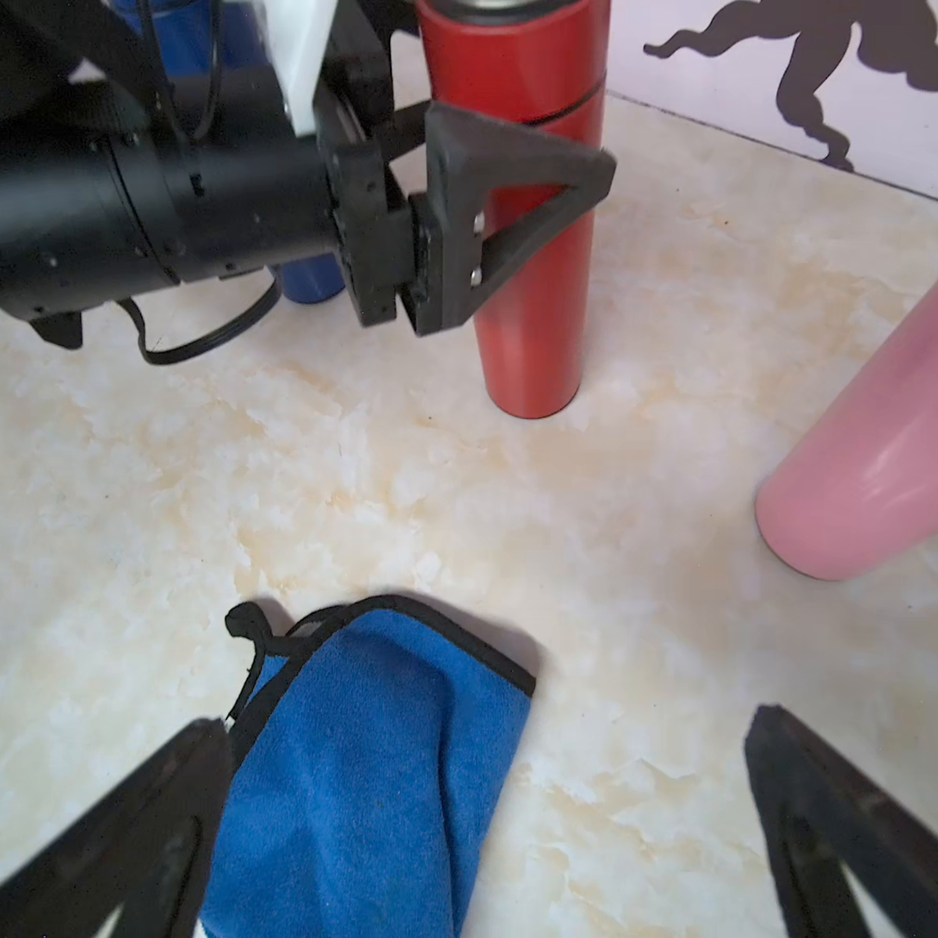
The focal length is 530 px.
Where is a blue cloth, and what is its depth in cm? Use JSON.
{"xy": [378, 728], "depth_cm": 26.9}
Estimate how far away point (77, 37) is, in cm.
12.7
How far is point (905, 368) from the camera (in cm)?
18.0
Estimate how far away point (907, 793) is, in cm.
25.4
